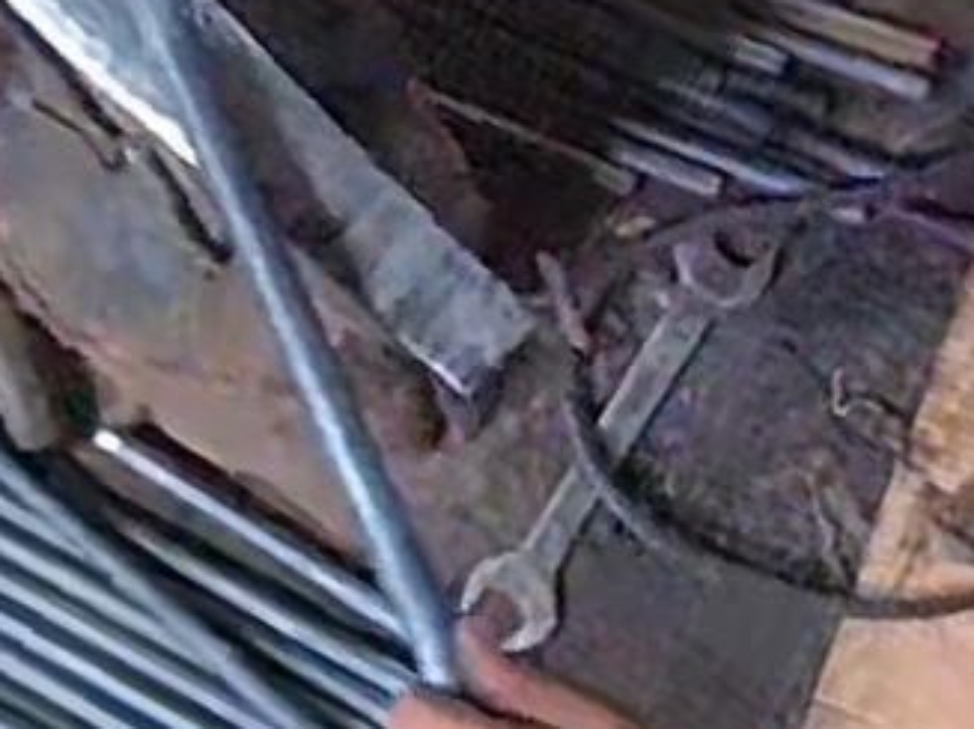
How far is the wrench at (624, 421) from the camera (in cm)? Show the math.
Edge pixels: (764, 236), (503, 649)
Real size across the line of sight ≈ 24.2 cm
Size in the image = √((764 − 503)² + (649 − 236)²) = 489 px
Focal length ≈ 1750 px
Distance from the camera = focal length × real size / size in the image = 1750 × 24.2 / 489 = 86.6 cm
